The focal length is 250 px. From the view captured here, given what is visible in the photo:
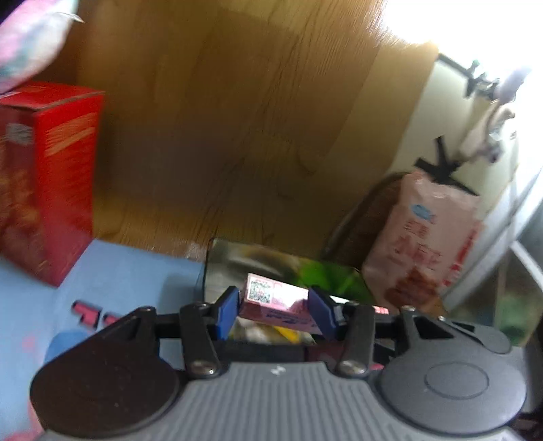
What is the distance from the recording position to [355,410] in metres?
0.045

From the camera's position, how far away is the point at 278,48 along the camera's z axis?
21.8 cm

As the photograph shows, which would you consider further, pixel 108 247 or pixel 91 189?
pixel 108 247

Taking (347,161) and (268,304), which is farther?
(347,161)

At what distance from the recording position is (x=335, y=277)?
0.327 metres

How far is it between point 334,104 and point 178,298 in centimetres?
29.3

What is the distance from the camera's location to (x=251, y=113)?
26.2 centimetres

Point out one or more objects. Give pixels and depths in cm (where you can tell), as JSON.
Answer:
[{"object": "pink box", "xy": [275, 302], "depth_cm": 13.4}, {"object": "red carton", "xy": [44, 183]}, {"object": "dark open box", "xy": [272, 265], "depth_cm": 28.1}, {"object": "wooden panel", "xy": [238, 136], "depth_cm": 27.8}, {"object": "blue cartoon-print cloth", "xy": [129, 282], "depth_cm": 25.9}]

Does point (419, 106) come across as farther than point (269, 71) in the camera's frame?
Yes

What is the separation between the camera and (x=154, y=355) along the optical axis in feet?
0.199

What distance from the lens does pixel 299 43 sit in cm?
21.7

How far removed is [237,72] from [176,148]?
0.115 m

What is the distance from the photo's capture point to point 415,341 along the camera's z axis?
0.218 ft

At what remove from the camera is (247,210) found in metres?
0.349

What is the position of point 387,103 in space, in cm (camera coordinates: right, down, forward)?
(13.8, -16.3, 26.8)

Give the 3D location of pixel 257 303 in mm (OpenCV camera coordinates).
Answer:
(-11, 38, 131)

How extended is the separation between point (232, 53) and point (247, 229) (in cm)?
24.0

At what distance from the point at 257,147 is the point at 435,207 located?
0.917 ft
